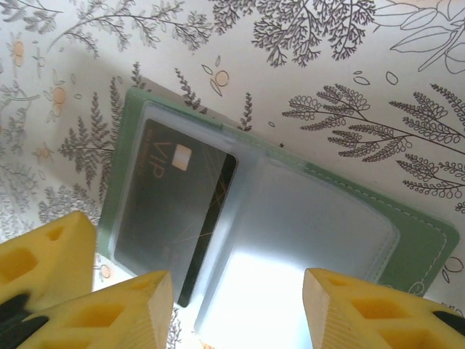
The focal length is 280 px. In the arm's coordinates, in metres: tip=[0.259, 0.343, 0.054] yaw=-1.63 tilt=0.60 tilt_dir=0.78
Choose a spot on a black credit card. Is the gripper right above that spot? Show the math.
Black credit card: at (183, 174)
Where the gripper would land: (273, 251)
Error right in the picture: about -0.043 m
Error up in the picture: about 0.034 m
Picture right, in the arm's axes = (cos(yaw), sin(yaw)) = (cos(-1.63), sin(-1.63)) = (-0.059, -0.998)
Picture up, in the arm's axes = (-sin(yaw), cos(yaw)) = (0.998, -0.059)
Move = error right * picture right + error up * picture up = -0.043 * (-0.059, -0.998) + 0.034 * (0.998, -0.059) = (0.036, 0.041) m
New position = tip + move = (0.259, 0.343) + (0.036, 0.041) = (0.295, 0.384) m
Distance to move = sqrt(0.036^2 + 0.041^2) = 0.055 m
Lined up (within 0.02 m)? 0.055 >= 0.02, so no
